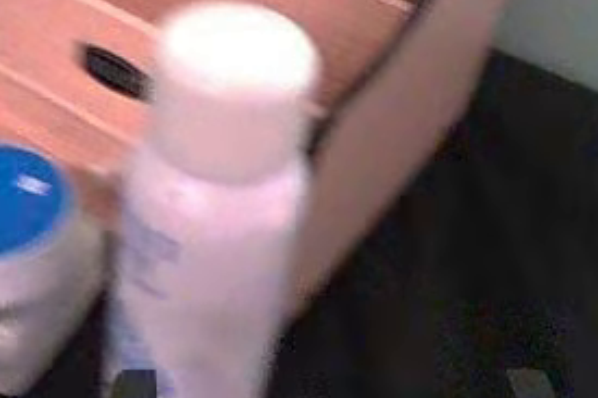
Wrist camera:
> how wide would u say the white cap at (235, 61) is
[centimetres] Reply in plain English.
My estimate is 3.2 centimeters.
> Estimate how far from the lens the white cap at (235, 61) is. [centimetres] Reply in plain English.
Somewhere near 17.4 centimeters.
